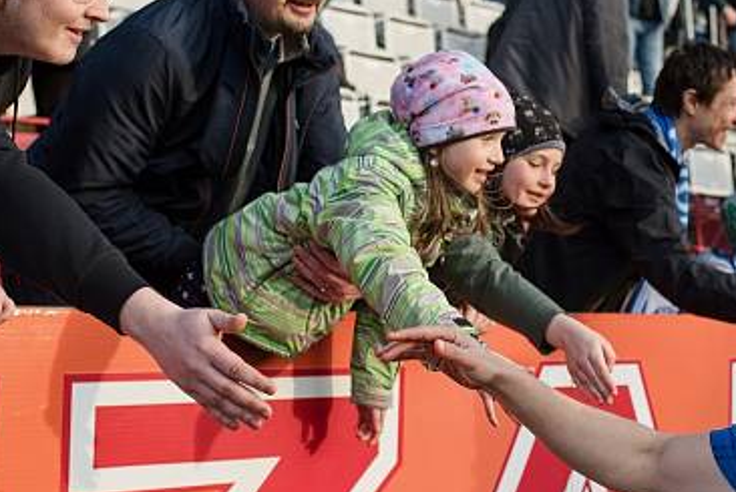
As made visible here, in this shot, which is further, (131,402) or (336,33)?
(336,33)

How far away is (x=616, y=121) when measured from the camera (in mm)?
3722

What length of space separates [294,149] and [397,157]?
739mm

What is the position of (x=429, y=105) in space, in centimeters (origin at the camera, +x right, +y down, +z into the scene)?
(12, -27, 238)

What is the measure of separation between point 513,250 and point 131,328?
2305mm

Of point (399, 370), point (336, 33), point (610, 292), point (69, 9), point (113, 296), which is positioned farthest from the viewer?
point (336, 33)

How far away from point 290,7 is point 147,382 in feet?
3.39

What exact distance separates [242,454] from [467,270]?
660mm

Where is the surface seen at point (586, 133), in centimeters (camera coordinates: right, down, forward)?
(69, -36, 377)

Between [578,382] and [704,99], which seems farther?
[704,99]

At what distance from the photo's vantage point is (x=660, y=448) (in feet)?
7.01

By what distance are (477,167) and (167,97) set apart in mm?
827

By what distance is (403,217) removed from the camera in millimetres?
2309

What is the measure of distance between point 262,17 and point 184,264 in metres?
0.63

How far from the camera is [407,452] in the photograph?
2662 mm

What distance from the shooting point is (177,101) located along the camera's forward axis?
2.87 metres

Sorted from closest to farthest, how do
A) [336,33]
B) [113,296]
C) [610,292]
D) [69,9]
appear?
[113,296]
[69,9]
[610,292]
[336,33]

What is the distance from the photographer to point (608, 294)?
3733mm

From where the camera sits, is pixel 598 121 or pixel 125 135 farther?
pixel 598 121

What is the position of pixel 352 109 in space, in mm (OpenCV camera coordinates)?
(-85, -880, 7971)

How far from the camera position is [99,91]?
281 cm

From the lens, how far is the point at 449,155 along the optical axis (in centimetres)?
239

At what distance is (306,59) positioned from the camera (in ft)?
9.89
